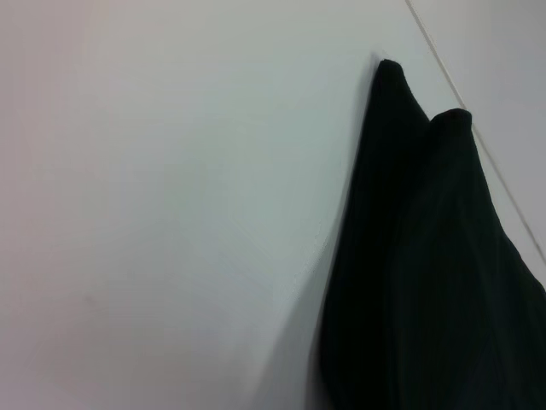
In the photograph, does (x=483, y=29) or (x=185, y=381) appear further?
(x=483, y=29)

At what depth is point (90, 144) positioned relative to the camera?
14.1 centimetres

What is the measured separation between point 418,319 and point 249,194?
9.8 centimetres

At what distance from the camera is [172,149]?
162mm

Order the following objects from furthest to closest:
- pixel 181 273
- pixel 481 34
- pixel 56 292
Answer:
pixel 481 34 → pixel 181 273 → pixel 56 292

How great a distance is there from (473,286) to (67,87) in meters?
0.21

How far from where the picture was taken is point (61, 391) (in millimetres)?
125

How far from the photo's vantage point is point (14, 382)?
117 millimetres

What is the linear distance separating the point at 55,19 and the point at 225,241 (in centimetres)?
8.2

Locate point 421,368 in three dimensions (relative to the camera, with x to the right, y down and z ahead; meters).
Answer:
(0.065, 0.068, 0.221)

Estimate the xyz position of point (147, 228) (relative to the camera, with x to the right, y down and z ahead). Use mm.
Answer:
(-35, 6, 150)

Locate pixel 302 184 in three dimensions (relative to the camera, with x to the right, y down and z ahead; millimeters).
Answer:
(14, -9, 212)

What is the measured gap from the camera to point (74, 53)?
0.464 ft

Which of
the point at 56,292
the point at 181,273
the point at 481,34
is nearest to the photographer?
the point at 56,292

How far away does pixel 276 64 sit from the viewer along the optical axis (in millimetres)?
211

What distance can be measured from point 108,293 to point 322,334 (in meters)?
0.10

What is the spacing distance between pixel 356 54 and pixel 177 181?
14.2 centimetres

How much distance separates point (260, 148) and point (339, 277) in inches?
2.54

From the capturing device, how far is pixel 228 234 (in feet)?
0.57

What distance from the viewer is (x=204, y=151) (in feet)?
0.57

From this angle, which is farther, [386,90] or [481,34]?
[481,34]

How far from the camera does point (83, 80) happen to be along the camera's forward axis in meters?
0.14

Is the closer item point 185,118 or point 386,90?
point 185,118
